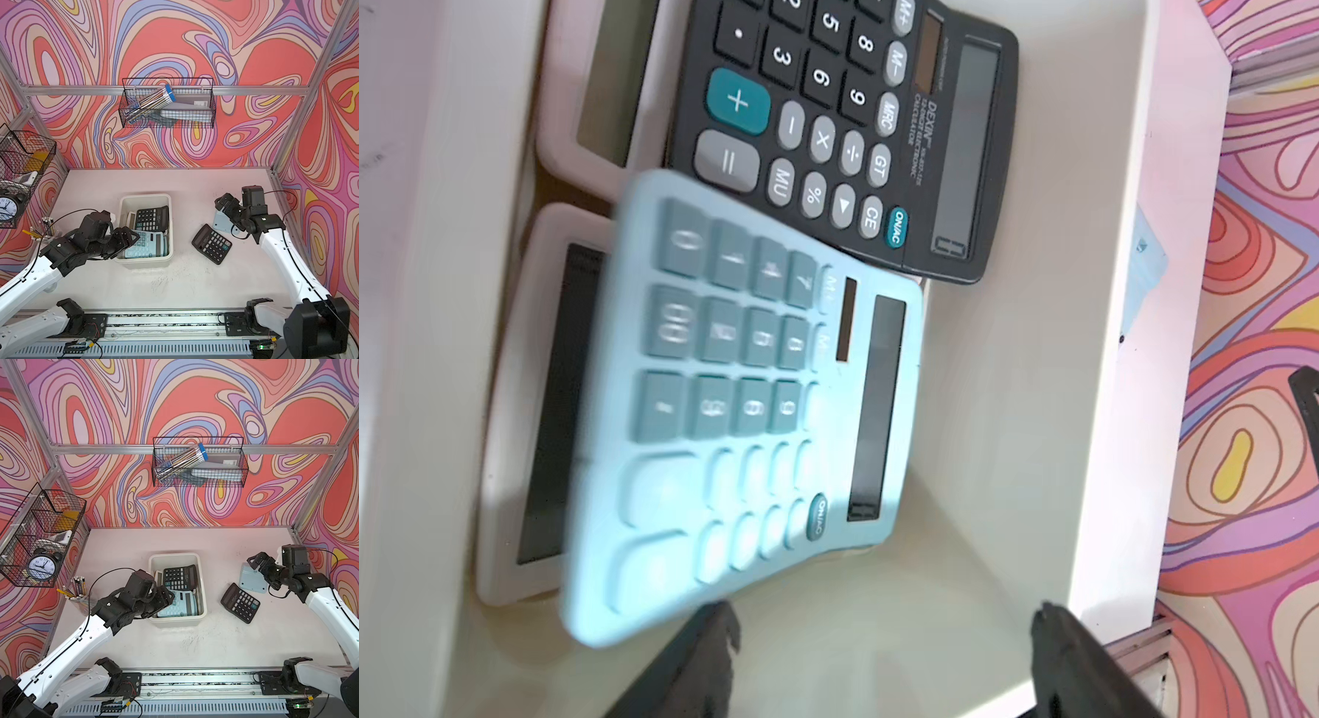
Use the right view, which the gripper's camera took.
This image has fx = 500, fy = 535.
Query: need to line up on the black calculator at <842, 88>, how much each way
A rough figure will do.
Result: left: 1 centimeter and up: 9 centimeters
Query: If the hand keeps moving straight where it points, how far until the fingertips are level with the light blue calculator at <745, 412>? A rough figure will do.
Result: 7 centimeters
Query: Does the light blue calculator at <745, 412> sit on the left-hand side of the gripper in this picture?
Result: yes
